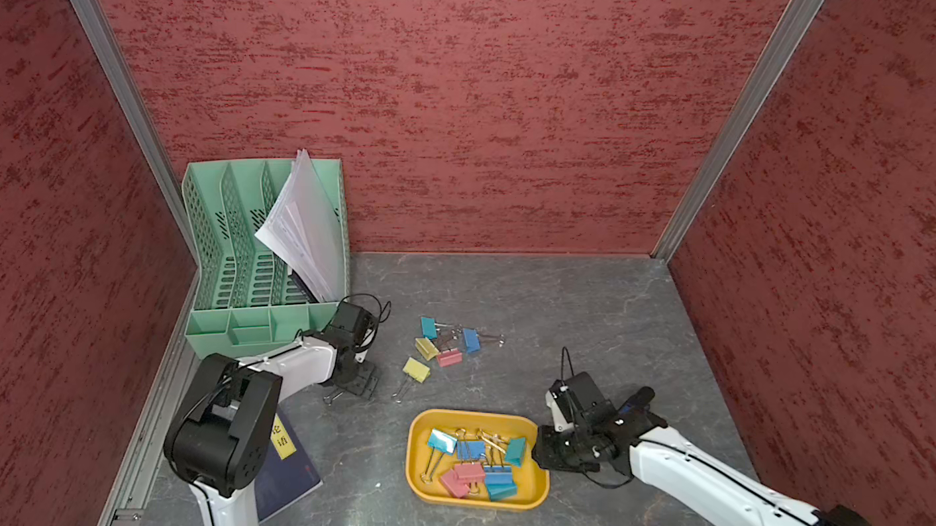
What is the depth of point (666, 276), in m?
1.202
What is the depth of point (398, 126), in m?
0.985
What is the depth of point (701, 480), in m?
0.514
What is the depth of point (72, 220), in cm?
79.3
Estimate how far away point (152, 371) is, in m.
1.055
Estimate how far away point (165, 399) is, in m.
1.000
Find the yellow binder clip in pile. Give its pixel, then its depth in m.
(424, 346), 1.034 m
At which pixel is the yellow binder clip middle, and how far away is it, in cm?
(415, 369), 100.5 cm
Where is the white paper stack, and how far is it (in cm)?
(305, 228), 96.1 cm
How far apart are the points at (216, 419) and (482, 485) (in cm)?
51.7
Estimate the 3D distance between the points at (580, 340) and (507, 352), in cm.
17.3
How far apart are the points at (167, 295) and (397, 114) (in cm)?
66.4
